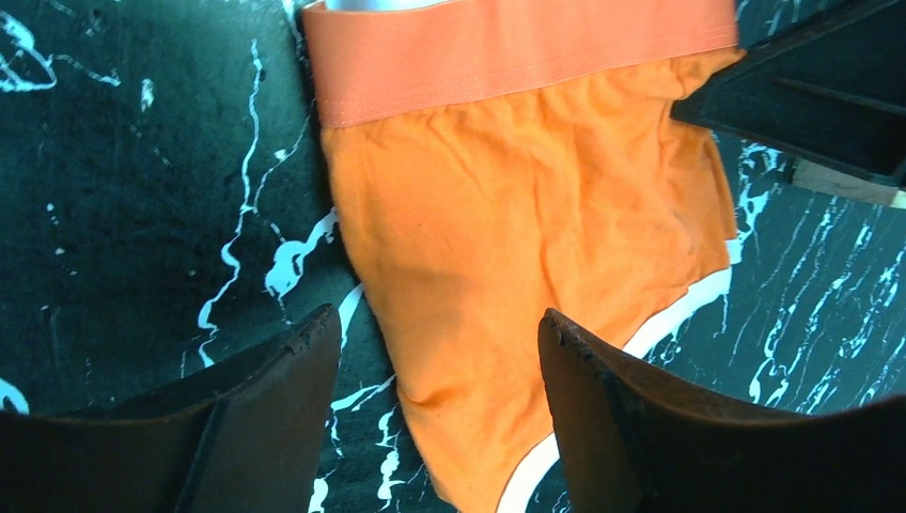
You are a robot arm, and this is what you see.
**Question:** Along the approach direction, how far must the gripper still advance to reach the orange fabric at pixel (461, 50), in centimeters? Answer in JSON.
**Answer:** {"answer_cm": 6.2}

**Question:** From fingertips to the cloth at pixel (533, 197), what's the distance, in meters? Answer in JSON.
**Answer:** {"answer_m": 0.062}

